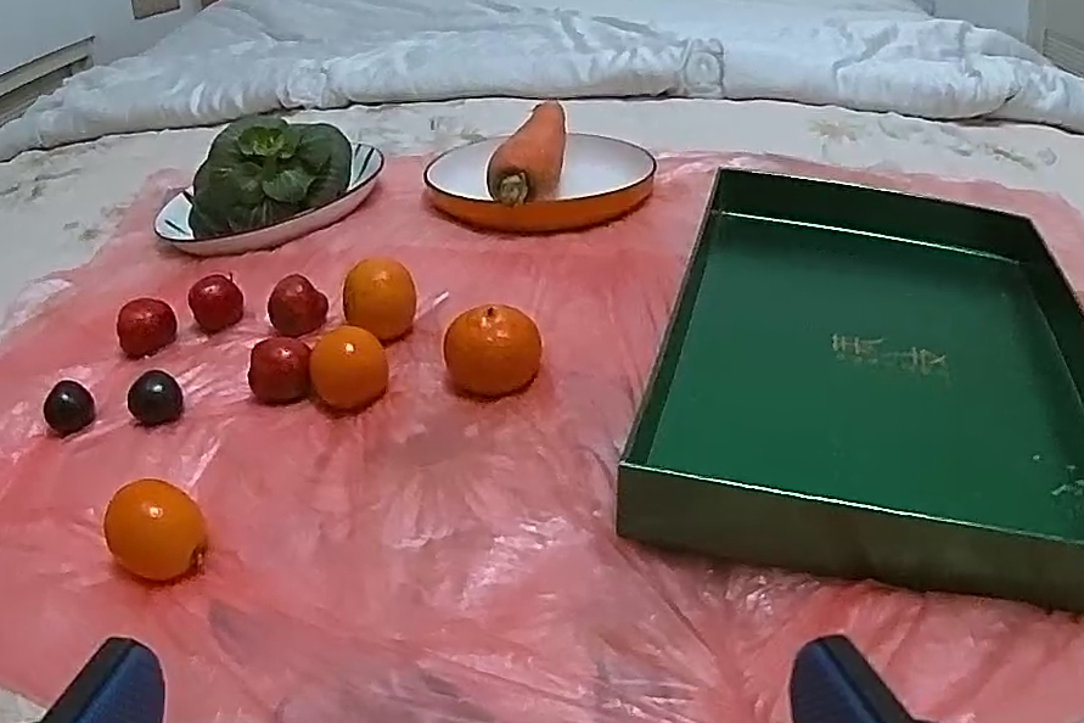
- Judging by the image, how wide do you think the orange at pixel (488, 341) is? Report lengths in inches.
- Roughly 1.7 in
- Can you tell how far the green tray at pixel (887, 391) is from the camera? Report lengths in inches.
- Roughly 12.2 in
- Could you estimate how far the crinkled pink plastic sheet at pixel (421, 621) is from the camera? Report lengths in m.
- Roughly 0.241 m
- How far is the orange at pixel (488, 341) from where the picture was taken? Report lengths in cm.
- Roughly 33.4 cm
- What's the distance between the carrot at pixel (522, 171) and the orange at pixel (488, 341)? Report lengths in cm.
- Roughly 19.6 cm
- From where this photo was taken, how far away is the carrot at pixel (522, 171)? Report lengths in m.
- Roughly 0.478 m
